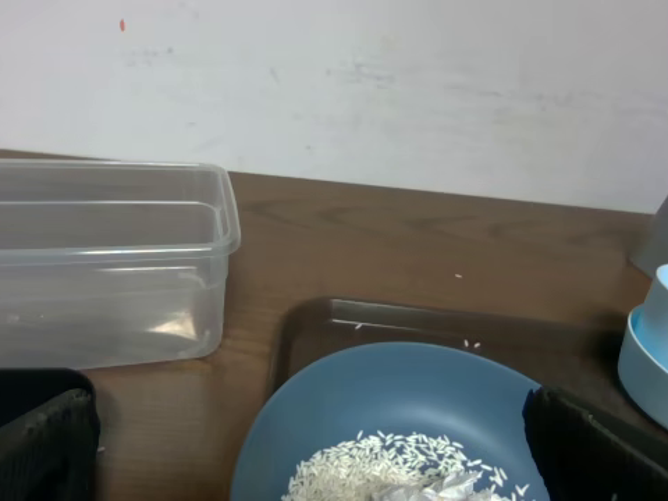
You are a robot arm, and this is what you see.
Input: what is distance between the tub at pixel column 46, row 258 and pixel column 279, row 415
(in cm) No need to be exact.
Output: 16 cm
Input: how about the tub at pixel column 46, row 258, is it farther than 20 cm from the camera
Reply YES or NO.
Output: YES
Input: Could you work out the distance between pixel column 487, row 394 and the bowl at pixel column 422, row 418, in cm? No need to be exact.
Output: 4 cm
